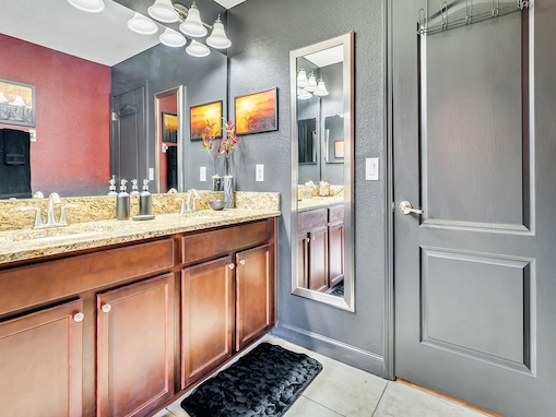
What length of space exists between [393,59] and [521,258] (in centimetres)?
118

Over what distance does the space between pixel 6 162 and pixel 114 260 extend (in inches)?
29.0

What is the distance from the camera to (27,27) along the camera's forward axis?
1375 millimetres

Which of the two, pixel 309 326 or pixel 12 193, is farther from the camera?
pixel 309 326

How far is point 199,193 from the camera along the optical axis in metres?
2.30

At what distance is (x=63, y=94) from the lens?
58.8 inches

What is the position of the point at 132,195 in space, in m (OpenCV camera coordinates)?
(-0.89, -0.08, 1.80)

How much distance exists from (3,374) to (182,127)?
1695 mm

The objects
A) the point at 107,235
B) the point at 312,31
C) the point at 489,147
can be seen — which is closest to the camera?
the point at 107,235

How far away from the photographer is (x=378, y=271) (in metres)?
1.80

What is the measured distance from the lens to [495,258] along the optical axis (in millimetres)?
1477

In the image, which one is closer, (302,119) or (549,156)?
(549,156)

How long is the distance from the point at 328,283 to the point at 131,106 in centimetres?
172

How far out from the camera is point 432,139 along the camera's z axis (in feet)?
5.15

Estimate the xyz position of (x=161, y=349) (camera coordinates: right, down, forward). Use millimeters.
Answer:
(-549, 655, 1443)

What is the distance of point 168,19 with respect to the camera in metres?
1.83

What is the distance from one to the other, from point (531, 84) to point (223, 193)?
198 cm

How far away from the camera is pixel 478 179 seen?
1.48m

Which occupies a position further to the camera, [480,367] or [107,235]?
[480,367]

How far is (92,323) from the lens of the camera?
119 cm

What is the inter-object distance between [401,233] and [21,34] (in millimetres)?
2179

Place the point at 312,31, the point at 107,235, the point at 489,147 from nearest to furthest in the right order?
the point at 107,235 < the point at 489,147 < the point at 312,31

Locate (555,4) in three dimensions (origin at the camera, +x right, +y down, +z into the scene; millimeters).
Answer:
(1185, -875, 1249)
